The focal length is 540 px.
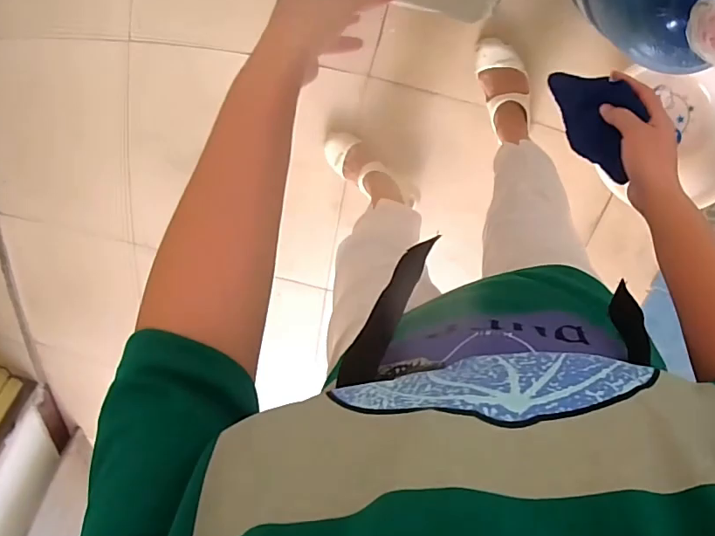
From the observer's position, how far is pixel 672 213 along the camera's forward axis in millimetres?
378

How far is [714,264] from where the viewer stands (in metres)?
0.344

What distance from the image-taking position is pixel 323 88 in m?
1.202

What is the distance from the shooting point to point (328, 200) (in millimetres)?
1324

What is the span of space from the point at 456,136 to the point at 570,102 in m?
0.610

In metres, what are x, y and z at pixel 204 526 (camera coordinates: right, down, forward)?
(-0.069, 0.105, 0.202)

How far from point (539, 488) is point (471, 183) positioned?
1000 millimetres

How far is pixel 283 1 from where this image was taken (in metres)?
0.351

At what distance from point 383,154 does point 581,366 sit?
1.020m

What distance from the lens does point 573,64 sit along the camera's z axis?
947 millimetres

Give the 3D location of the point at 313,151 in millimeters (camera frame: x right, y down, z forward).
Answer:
(-112, -282, 1287)

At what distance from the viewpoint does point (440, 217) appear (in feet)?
3.859

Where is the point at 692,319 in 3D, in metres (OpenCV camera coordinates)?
(0.250, 0.033, 0.347)

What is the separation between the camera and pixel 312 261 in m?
1.355

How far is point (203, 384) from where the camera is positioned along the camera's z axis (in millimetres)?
270
